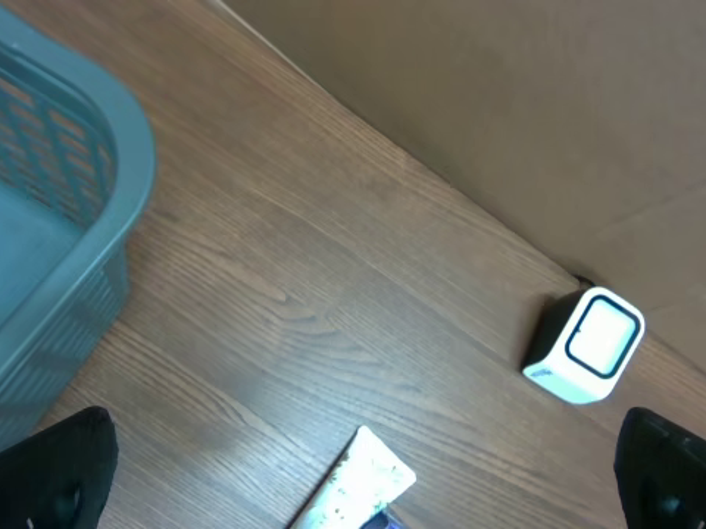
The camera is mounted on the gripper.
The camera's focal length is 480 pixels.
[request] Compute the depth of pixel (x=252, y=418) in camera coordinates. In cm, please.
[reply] 49.4 centimeters
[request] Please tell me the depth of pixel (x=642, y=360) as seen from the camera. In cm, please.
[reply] 64.7 centimeters
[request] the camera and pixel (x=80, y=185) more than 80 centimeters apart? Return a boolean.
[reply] false
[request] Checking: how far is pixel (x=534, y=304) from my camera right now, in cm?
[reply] 62.7 centimeters
